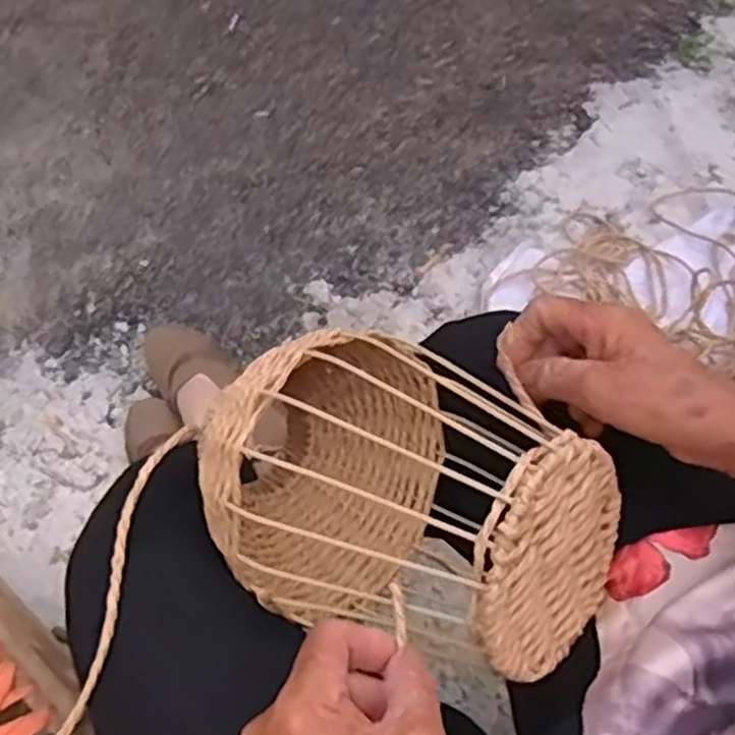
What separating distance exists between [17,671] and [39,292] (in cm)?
59.0

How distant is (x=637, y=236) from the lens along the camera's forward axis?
1.145 meters

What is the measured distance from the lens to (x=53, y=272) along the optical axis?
107.0 cm

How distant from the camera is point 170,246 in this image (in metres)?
1.100

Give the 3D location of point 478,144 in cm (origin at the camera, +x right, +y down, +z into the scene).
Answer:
(18.2, -36.6, 126.5)

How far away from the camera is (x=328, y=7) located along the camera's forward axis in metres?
1.467

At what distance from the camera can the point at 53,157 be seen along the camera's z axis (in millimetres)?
1224

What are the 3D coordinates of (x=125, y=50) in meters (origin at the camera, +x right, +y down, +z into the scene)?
(-0.432, -0.567, 1.383)

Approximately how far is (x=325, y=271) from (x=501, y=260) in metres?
0.253

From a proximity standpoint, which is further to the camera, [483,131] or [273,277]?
[483,131]

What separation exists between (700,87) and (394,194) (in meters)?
0.624

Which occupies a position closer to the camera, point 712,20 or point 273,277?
point 273,277

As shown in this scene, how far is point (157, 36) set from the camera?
1407 millimetres

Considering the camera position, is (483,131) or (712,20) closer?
(483,131)

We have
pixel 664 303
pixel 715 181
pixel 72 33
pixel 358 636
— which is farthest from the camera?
pixel 72 33

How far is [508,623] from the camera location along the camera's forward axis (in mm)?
345

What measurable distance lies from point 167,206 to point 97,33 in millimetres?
497

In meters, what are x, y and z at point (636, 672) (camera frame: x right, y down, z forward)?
(0.115, 0.130, 0.331)

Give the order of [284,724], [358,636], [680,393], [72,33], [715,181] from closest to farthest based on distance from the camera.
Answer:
[284,724]
[358,636]
[680,393]
[715,181]
[72,33]

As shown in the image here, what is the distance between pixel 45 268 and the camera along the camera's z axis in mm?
1075

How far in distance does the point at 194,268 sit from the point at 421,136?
45.1 centimetres

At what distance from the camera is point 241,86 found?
1324 mm

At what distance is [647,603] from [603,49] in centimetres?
132.1
